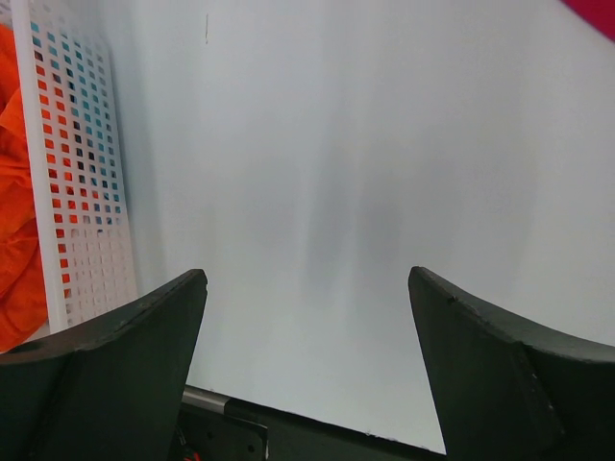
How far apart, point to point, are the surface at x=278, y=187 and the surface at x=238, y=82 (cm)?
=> 9.5
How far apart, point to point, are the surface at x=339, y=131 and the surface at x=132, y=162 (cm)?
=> 20.1
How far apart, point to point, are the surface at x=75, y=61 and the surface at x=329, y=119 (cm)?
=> 20.9
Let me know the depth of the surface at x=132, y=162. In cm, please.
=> 34.9
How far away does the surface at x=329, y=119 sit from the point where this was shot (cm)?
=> 28.3
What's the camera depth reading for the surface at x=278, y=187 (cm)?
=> 30.0
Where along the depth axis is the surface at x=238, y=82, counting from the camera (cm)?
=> 30.8
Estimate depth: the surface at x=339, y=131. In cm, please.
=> 28.1
